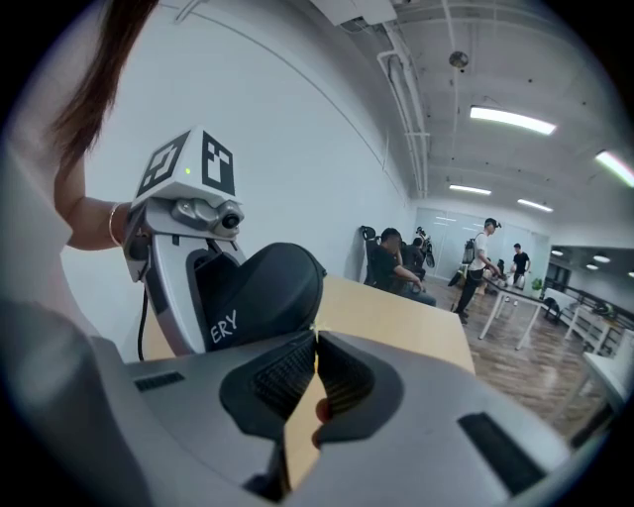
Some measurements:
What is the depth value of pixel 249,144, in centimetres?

It's 60.9 centimetres away.

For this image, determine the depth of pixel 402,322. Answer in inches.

I'd say 20.2 inches.

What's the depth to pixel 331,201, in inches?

I'd say 47.5 inches.

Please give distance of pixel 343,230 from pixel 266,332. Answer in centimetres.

Roughly 141.7 centimetres.

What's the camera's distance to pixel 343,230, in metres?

The camera is 1.451 metres from pixel 343,230.

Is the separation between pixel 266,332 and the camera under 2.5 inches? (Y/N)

N

